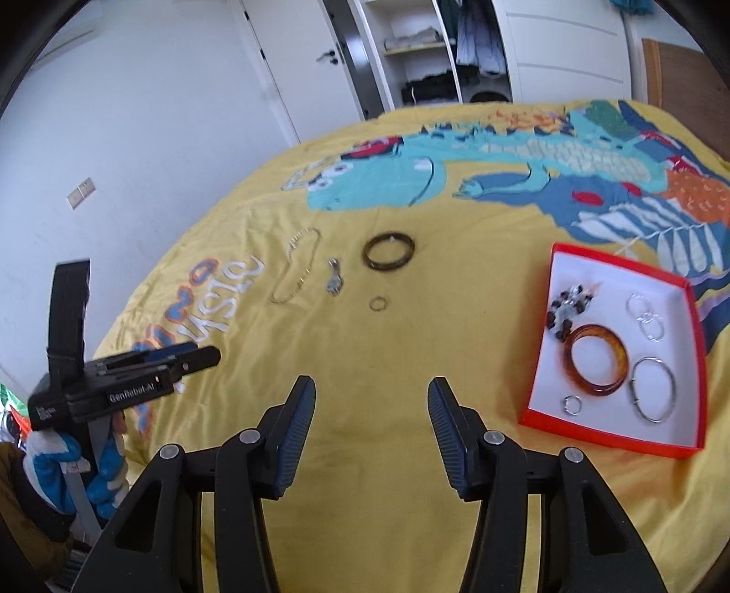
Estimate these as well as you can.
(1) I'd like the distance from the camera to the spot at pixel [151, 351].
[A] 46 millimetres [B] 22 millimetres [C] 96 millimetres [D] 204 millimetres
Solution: D
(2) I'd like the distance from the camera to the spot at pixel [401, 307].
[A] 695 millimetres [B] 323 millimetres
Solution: B
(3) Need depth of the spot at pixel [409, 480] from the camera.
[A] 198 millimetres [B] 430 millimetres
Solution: A
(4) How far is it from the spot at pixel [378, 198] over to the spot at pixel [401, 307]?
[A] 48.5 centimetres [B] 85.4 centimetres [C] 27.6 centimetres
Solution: C
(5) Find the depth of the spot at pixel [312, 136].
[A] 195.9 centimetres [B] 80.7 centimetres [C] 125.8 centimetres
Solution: A
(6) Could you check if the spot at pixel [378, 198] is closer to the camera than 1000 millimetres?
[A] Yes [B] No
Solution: A
